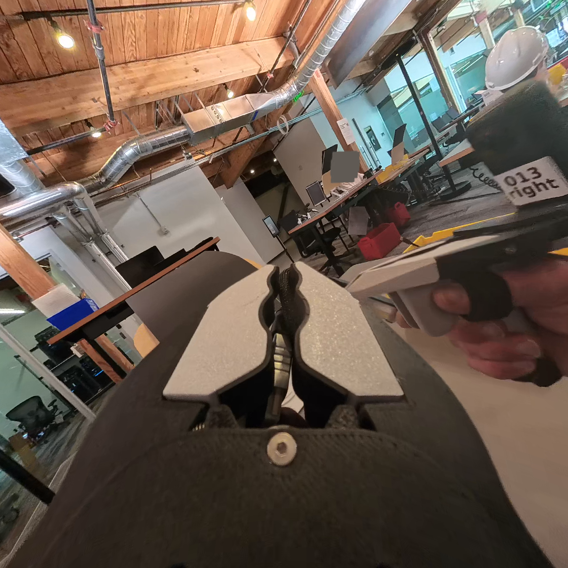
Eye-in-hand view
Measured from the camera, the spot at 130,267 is 68.1 in away.
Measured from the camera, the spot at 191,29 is 111.9 in away.
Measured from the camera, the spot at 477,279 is 5.8 in away.
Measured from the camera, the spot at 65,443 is 149.2 in away.
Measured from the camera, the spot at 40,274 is 84.9 in away.
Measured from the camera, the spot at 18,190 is 94.0 in away.
